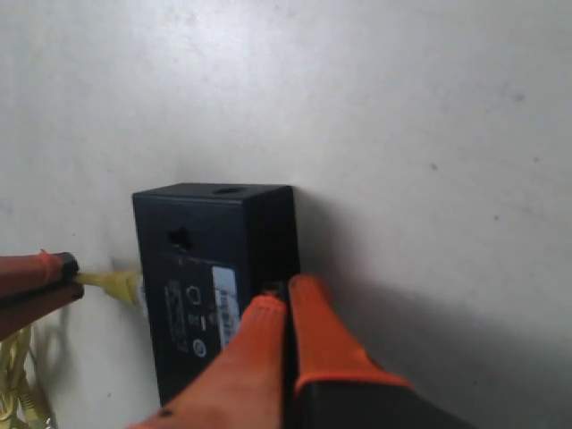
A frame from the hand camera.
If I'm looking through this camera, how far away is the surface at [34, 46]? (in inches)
Estimated at 8.4 inches.
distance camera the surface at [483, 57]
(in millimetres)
96 millimetres, roughly.
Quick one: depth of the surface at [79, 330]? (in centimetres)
24.0 centimetres or so.
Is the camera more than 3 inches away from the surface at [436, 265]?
yes
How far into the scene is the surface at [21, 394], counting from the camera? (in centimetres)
27.3 centimetres.
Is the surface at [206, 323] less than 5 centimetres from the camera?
no
